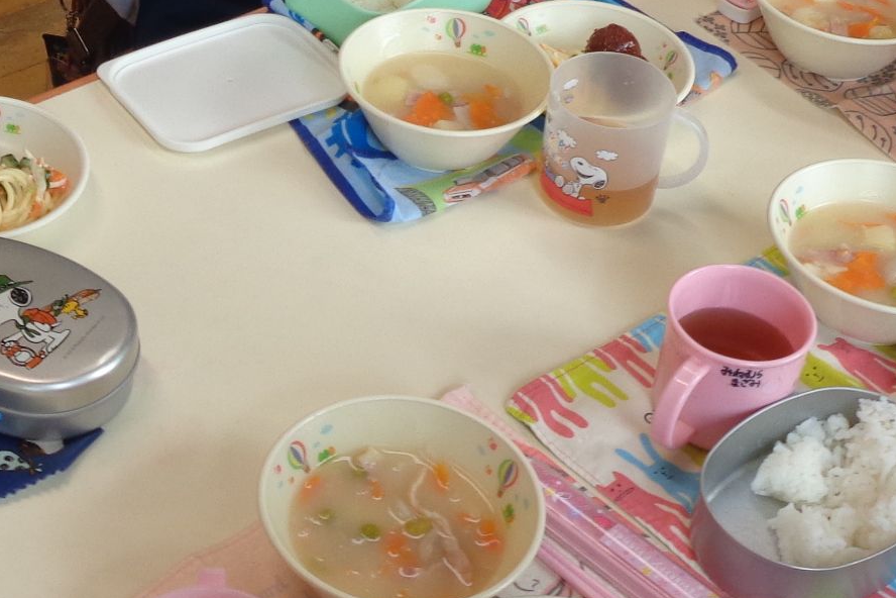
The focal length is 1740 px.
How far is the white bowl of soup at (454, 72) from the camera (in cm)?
143.4
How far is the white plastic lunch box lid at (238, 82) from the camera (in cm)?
143.5
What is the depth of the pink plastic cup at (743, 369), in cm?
113.1
